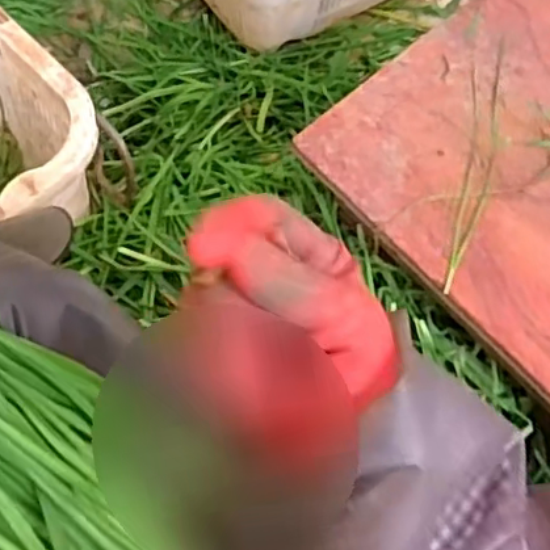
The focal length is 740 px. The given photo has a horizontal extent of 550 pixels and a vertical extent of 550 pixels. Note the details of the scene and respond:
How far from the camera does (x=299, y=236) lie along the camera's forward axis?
0.305 meters

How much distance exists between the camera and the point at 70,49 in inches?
43.76

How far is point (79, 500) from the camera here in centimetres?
34.2

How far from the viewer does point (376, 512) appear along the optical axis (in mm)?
302

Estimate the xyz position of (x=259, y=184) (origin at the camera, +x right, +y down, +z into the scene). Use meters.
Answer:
(-0.017, -0.095, 0.768)

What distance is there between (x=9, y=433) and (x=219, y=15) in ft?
3.100

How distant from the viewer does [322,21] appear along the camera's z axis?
112.9 centimetres

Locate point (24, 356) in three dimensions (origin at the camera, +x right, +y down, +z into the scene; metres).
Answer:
(-0.118, 0.038, 0.348)

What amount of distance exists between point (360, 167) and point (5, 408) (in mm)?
399

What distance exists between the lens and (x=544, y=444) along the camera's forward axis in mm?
778

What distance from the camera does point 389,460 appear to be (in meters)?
0.286

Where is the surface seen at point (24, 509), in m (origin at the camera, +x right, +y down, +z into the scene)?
(-0.106, 0.097, 0.321)

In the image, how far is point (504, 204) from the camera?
2.156 ft

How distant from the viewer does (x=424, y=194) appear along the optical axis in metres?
0.647

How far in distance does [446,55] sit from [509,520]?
490 millimetres
